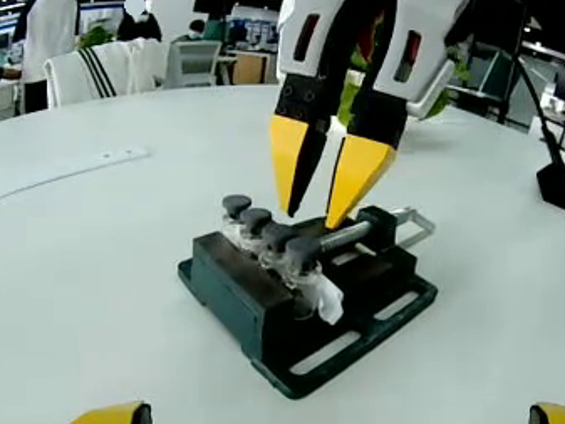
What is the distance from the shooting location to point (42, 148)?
0.508m

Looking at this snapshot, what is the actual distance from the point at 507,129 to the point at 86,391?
1.698m

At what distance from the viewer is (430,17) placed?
0.131m

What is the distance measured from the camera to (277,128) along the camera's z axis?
0.168 metres

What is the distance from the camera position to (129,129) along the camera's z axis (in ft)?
1.975

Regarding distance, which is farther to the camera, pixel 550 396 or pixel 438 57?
pixel 550 396

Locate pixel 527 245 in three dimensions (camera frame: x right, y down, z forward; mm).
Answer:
(290, 32, 348)

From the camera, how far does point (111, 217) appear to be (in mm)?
320

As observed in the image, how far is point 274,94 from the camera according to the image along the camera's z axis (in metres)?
1.065

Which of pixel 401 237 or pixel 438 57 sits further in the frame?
pixel 401 237

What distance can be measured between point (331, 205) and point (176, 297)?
0.428 ft

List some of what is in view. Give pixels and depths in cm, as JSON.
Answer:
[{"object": "vise", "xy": [347, 330], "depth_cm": 21.1}]

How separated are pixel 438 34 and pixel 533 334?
231 mm

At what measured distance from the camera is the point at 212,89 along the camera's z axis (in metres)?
1.087

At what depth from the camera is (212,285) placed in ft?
0.662

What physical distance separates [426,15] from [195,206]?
27.6 centimetres

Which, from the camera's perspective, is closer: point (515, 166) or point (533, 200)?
point (533, 200)

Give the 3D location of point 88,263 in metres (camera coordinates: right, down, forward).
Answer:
(-0.157, 0.036, 0.251)
